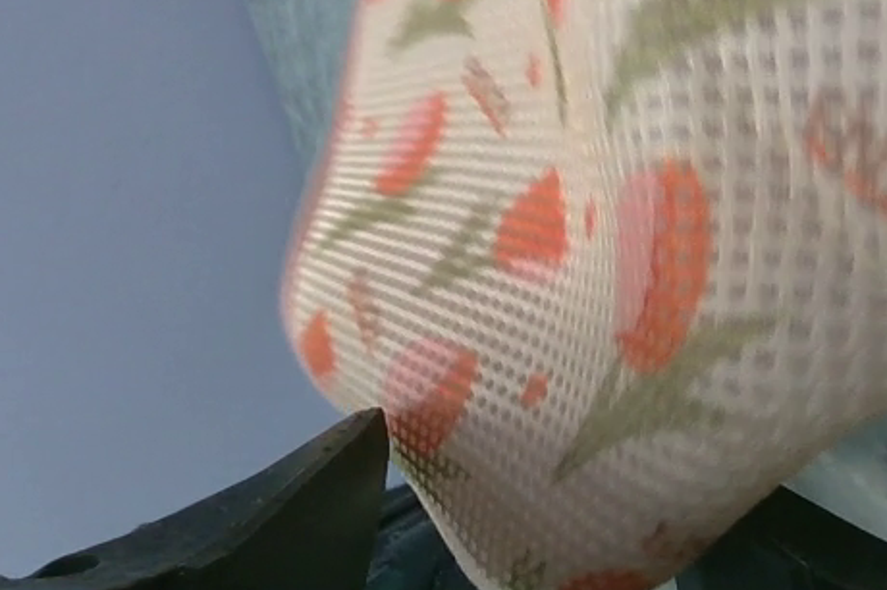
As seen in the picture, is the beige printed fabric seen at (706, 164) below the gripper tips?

nope

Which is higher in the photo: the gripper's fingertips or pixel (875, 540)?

the gripper's fingertips

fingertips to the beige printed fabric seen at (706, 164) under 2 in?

nope

